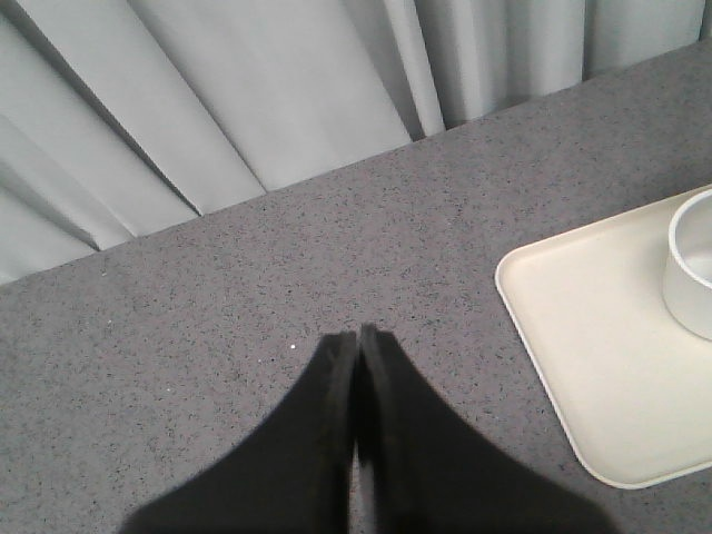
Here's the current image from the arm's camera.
Estimate the true distance between pixel (471, 309) and pixel (256, 376). Report lengths in centimetres.

21.3 centimetres

Who's farther from the camera here, pixel (515, 438) or pixel (236, 433)?

pixel (236, 433)

How far back from the lens is pixel (471, 309), in centimetres?

50.4 centimetres

does the camera sit more than 10 centimetres from pixel (409, 486)

no

